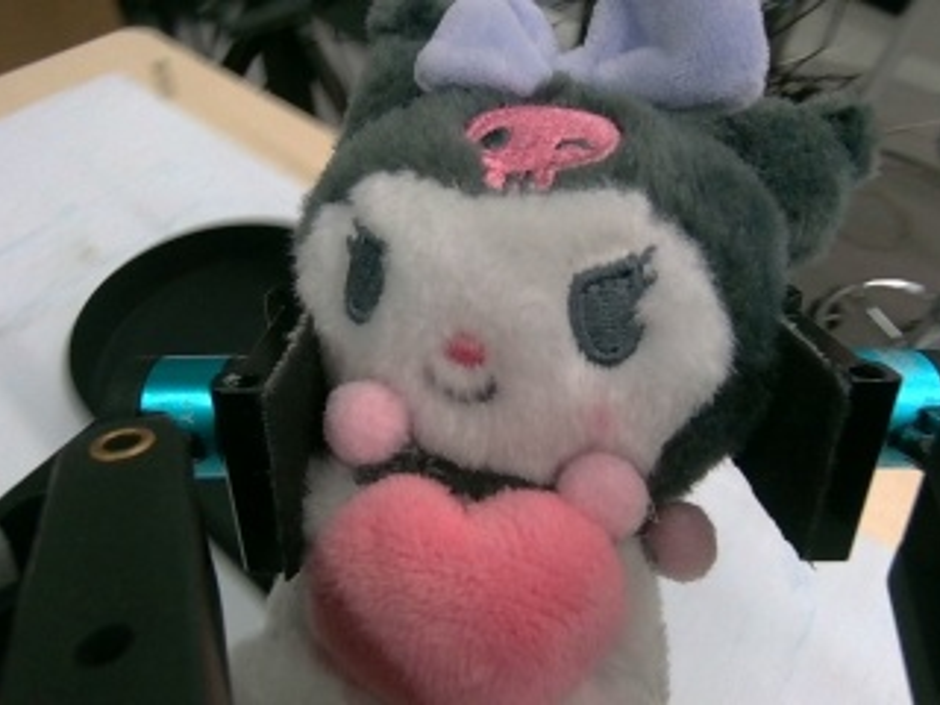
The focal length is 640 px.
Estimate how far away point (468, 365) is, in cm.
8.2
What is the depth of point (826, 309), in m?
1.209
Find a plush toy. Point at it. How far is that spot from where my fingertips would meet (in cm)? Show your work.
Where the fingertips would meet: pixel (525, 389), depth: about 11.2 cm
Plush toy: pixel (574, 201), depth: about 8.0 cm
Forward = object depth - fingertip depth = 8.0 - 11.2 = -3.2 cm
Right of the fingertips: about 0.4 cm
Down from the fingertips: about -2.5 cm
Distance = sqrt(forward^2 + right^2 + down^2) = sqrt((-3.2)^2 + 0.4^2 + (-2.5)^2) = 4.1 cm
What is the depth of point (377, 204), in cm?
8.3
